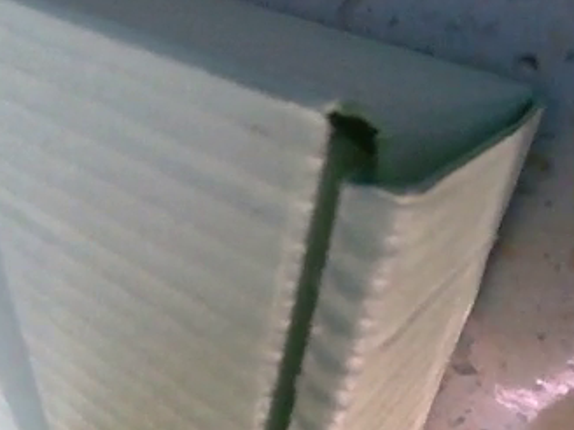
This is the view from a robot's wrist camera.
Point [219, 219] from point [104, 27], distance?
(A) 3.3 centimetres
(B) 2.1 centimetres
(B)

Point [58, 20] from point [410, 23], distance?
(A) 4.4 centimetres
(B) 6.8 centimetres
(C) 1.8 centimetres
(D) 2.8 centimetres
(A)

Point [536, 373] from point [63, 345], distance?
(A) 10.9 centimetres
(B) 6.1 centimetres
(B)

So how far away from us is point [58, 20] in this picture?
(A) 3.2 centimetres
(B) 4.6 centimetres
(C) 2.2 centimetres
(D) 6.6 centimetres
(D)

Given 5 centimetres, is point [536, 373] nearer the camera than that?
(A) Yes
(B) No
(B)

